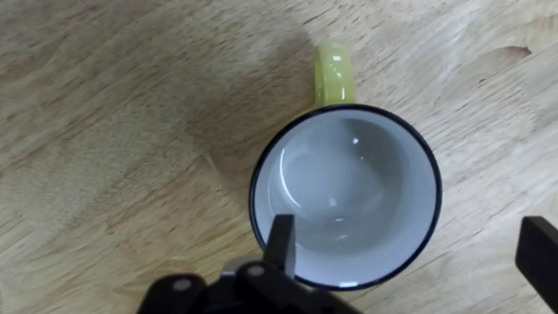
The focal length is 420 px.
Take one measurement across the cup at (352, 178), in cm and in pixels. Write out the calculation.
Real size ≈ 9.1 cm
Edges: (274, 137), (436, 223)
Apparent size = √((436 - 274)² + (223 - 137)²) = 183 px
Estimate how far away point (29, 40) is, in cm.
25.4
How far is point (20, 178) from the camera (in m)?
0.273
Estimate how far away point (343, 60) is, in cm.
21.1
